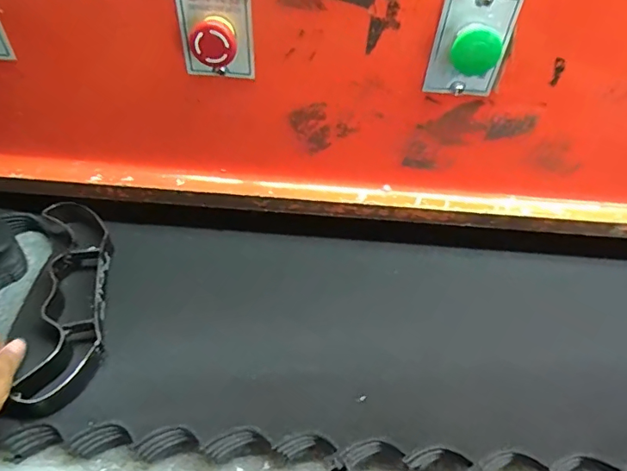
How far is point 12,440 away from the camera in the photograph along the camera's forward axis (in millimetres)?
414

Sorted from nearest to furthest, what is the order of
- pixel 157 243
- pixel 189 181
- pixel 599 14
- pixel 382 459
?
pixel 599 14, pixel 382 459, pixel 189 181, pixel 157 243

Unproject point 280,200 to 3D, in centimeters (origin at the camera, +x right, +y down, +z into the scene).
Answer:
(-3.6, -3.8, 53.2)

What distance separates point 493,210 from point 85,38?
0.438m

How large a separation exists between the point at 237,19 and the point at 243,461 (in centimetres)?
37.8

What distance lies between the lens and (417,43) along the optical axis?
0.408 m

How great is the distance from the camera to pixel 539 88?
17.04 inches

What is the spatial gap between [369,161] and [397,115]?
69 millimetres

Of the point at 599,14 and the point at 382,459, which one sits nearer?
the point at 599,14

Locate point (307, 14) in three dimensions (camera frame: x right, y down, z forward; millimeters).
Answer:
(-5, -177, 393)

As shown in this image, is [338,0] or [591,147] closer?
[338,0]

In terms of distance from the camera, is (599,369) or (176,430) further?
(599,369)

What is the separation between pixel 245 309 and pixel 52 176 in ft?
0.857

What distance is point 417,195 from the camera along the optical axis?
53.3cm

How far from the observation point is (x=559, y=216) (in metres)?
0.526

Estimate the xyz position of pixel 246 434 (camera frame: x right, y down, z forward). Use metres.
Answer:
(-0.057, 0.170, 0.420)

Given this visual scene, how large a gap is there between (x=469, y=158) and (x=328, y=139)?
0.145 m

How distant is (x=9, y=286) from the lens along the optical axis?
1.717 ft

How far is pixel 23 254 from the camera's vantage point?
0.539m

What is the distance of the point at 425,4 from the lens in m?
0.383

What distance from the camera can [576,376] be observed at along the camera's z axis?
535mm

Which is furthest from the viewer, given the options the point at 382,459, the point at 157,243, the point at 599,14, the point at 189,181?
the point at 157,243
